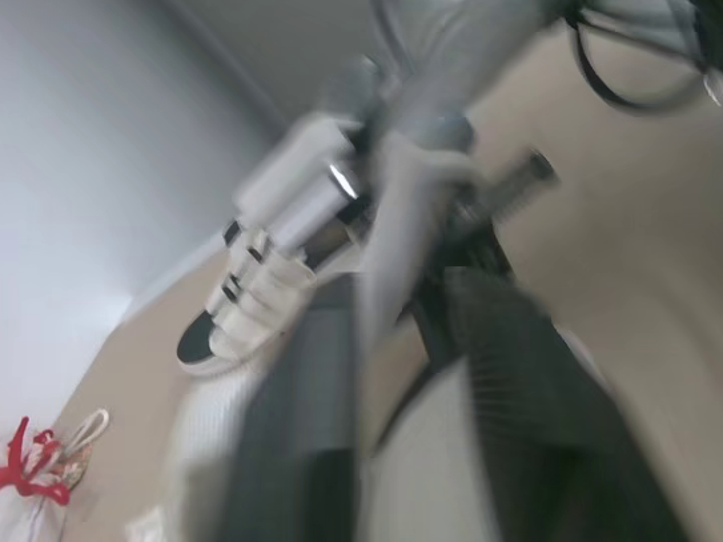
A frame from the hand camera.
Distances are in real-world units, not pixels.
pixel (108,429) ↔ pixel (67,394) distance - 0.242 metres
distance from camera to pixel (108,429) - 0.517 metres
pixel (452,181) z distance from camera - 0.178 metres
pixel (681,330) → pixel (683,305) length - 0.012 metres
